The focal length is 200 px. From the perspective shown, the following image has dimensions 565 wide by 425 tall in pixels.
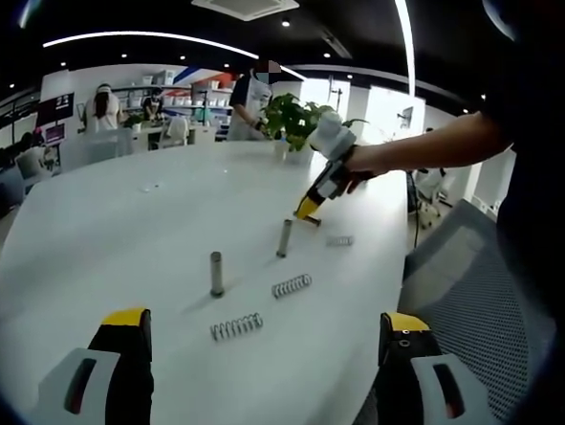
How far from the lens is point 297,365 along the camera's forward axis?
0.486 ft

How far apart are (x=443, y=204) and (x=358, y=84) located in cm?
358.6

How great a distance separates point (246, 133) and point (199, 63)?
4.133 metres

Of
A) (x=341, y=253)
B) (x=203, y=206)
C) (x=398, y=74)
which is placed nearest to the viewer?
(x=341, y=253)

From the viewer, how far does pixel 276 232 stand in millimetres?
358

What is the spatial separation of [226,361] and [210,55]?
575.6 cm

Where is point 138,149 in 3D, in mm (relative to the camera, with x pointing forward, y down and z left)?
(2057, -841, 1860)

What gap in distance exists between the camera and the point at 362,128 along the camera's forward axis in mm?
4335

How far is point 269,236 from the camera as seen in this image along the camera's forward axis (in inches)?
13.35

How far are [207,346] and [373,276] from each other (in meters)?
0.249

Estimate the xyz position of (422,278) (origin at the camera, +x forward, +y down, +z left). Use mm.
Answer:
(298, 118, -263)

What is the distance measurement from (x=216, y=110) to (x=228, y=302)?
4.894 m

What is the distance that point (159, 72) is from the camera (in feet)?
10.276

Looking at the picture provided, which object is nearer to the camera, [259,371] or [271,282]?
[259,371]

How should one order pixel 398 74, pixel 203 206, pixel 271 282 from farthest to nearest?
pixel 398 74, pixel 203 206, pixel 271 282

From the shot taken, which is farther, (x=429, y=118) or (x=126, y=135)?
(x=429, y=118)

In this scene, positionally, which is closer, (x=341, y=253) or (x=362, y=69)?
(x=341, y=253)

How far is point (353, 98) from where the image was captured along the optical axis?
14.259 feet

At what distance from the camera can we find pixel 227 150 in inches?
40.15

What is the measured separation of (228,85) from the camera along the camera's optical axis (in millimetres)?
4478

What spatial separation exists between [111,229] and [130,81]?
4.791m

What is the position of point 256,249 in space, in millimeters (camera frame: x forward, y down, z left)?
(304, 56, 39)

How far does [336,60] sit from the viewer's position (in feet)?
12.703
